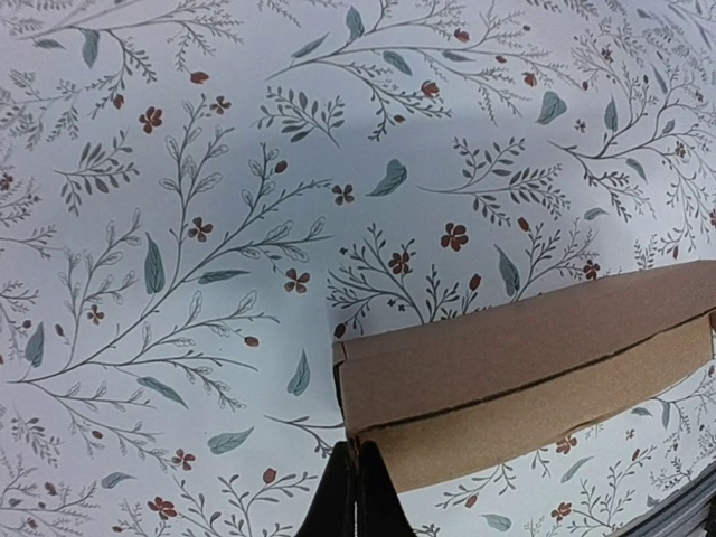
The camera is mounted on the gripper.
How far into the scene is pixel <583, 20>, counting from the camera in centimeters?
Answer: 23.4
How far into the scene is pixel <625, 524>, counting from the camera in centimeters?
Answer: 22.5
How far into the scene is pixel <234, 48>, counting from the camera in centimeters?
Answer: 20.7
How far into the scene is pixel <520, 171>, counting from the camera in centimeters?
Answer: 22.2
How far into the scene is pixel <434, 465>, counting from the camera in centimeters?
Answer: 11.1
